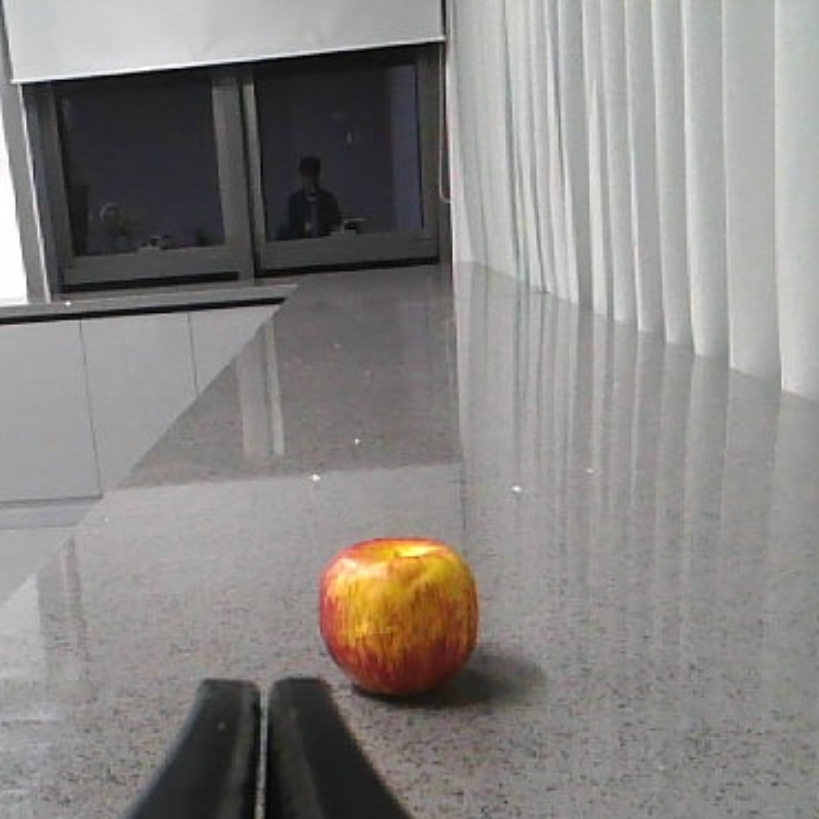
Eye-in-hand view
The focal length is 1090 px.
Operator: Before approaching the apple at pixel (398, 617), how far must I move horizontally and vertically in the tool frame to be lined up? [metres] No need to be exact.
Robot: The sideways and vertical offset from the gripper's axis to the apple at pixel (398, 617) is 0.06 metres to the right and 0.15 metres down.
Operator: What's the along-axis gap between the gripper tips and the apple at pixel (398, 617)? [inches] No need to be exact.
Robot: Only counting the approach direction, the apple at pixel (398, 617) is forward of the fingertip plane by 12 inches.
